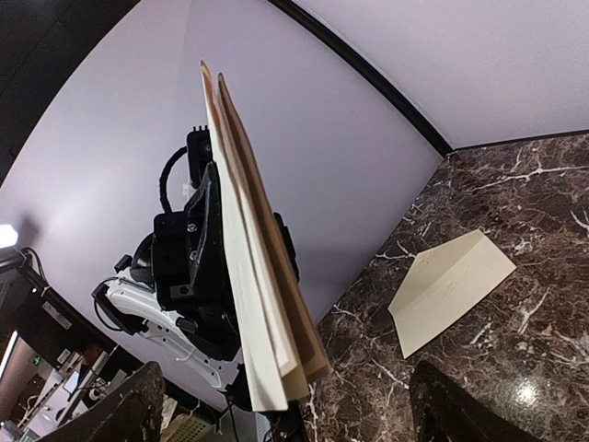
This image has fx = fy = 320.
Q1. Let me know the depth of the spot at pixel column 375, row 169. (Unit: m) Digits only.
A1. 0.794

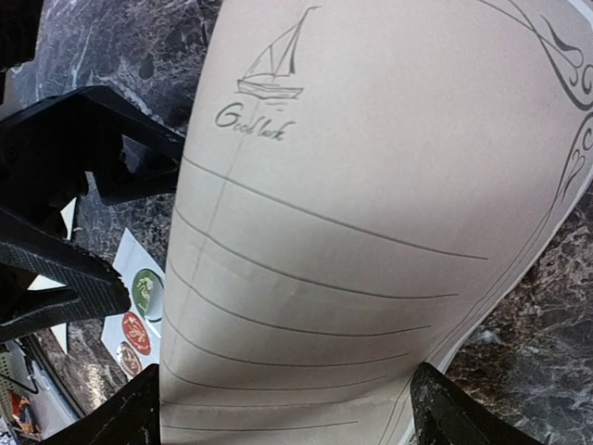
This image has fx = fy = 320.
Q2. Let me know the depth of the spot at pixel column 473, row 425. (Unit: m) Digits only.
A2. 0.055

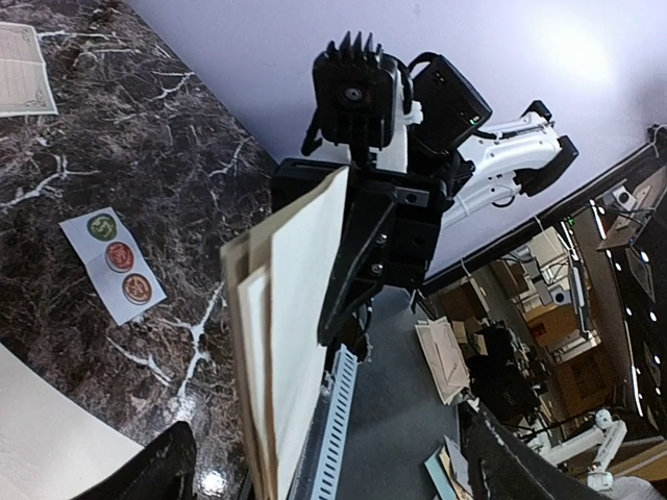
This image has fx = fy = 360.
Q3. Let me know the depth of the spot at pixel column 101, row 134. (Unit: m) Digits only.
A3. 0.357

